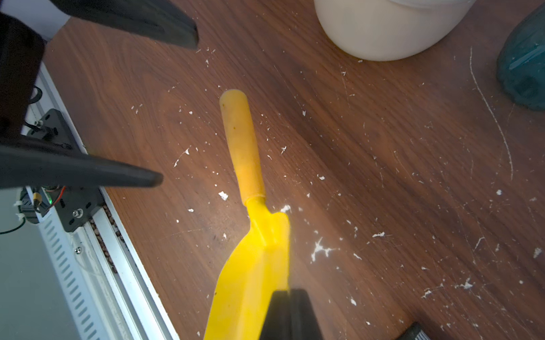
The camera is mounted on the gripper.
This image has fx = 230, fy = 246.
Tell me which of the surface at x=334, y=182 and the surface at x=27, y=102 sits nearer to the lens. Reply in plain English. Closer: the surface at x=27, y=102
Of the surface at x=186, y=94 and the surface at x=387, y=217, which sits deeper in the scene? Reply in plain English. I'd go with the surface at x=186, y=94.
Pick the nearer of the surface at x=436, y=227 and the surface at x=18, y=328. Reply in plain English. The surface at x=436, y=227 is closer to the camera.
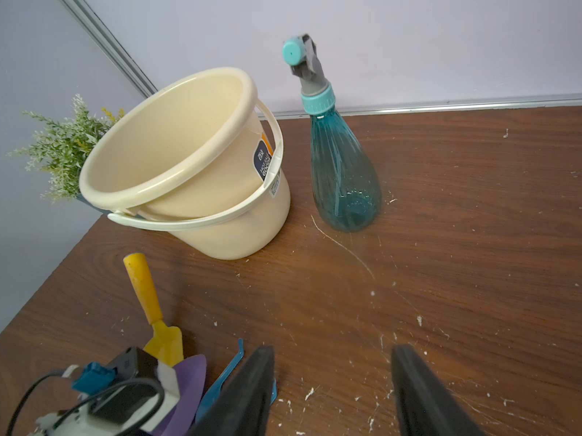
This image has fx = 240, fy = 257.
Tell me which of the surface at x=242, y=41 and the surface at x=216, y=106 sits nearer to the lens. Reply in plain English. Closer: the surface at x=216, y=106
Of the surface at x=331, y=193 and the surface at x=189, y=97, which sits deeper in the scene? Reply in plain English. I'd go with the surface at x=189, y=97.
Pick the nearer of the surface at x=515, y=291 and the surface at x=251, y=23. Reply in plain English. The surface at x=515, y=291 is closer to the camera.
